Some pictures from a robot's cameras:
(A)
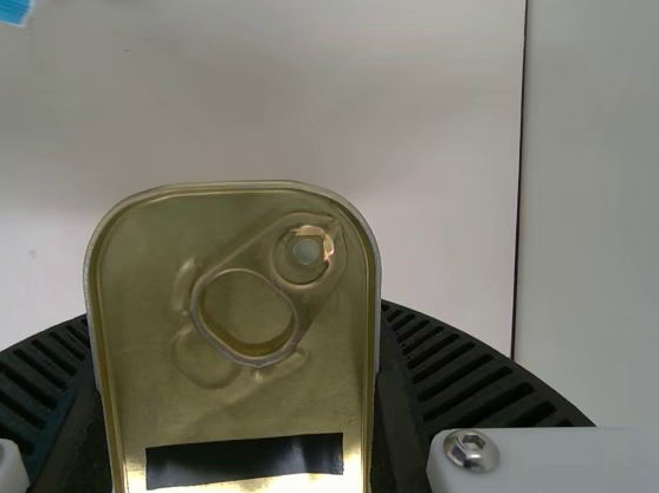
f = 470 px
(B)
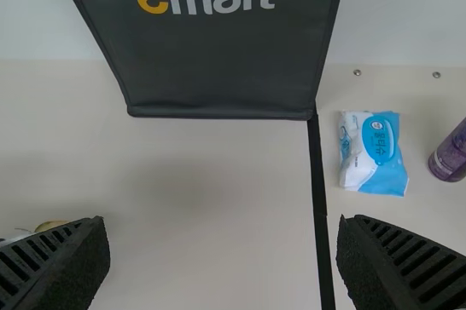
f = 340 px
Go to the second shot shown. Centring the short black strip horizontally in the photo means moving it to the left.
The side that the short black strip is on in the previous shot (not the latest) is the left.
